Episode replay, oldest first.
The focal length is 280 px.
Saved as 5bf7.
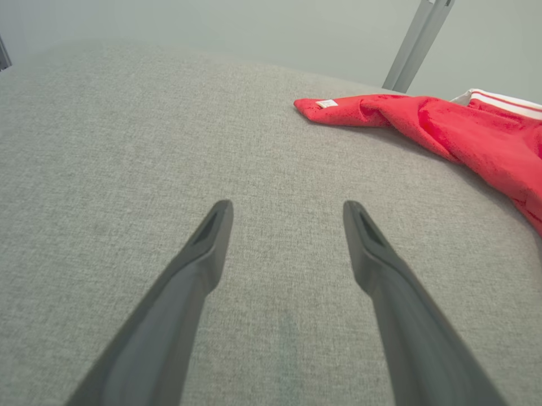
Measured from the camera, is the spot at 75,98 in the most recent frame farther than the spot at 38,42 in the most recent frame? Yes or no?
no
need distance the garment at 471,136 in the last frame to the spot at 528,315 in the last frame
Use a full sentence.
The distance separating the garment at 471,136 in the last frame and the spot at 528,315 in the last frame is roughly 16.8 cm.
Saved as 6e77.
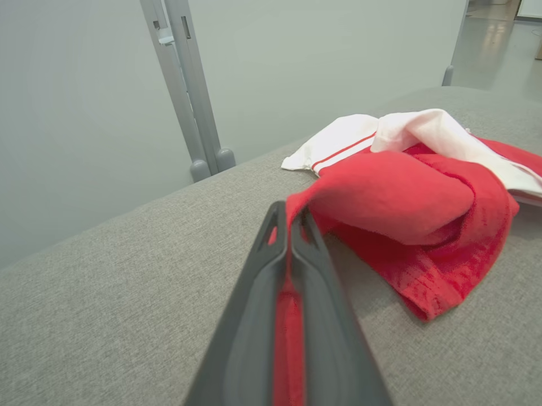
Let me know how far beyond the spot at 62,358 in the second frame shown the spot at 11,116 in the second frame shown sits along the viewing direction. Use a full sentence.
The extra depth of the spot at 11,116 in the second frame shown over the spot at 62,358 in the second frame shown is 22.5 cm.
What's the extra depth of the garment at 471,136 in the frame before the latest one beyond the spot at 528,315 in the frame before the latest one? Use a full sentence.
From the camera, the garment at 471,136 in the frame before the latest one is more distant than the spot at 528,315 in the frame before the latest one by 8.5 cm.
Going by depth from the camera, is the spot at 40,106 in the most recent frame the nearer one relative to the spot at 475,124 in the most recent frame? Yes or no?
no
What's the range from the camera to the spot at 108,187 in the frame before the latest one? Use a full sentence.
The camera sees the spot at 108,187 in the frame before the latest one at a depth of 18.6 cm.
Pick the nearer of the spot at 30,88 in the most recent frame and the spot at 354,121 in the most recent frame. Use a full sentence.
Of the spot at 30,88 in the most recent frame and the spot at 354,121 in the most recent frame, the camera is closer to the spot at 354,121 in the most recent frame.
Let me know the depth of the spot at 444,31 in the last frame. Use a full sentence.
The distance between the lens and the spot at 444,31 in the last frame is 86.8 cm.
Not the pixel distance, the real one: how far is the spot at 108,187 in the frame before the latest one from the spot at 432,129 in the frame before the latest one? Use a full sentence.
The spot at 108,187 in the frame before the latest one and the spot at 432,129 in the frame before the latest one are 29.3 cm apart.
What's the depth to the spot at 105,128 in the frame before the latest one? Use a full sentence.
The range from the camera to the spot at 105,128 in the frame before the latest one is 22.3 cm.
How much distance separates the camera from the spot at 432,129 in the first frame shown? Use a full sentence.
From where the picture was taken, the spot at 432,129 in the first frame shown is about 27.1 cm away.
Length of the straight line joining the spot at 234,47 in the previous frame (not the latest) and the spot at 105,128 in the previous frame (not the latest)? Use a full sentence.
The distance of the spot at 234,47 in the previous frame (not the latest) from the spot at 105,128 in the previous frame (not the latest) is about 52.5 cm.
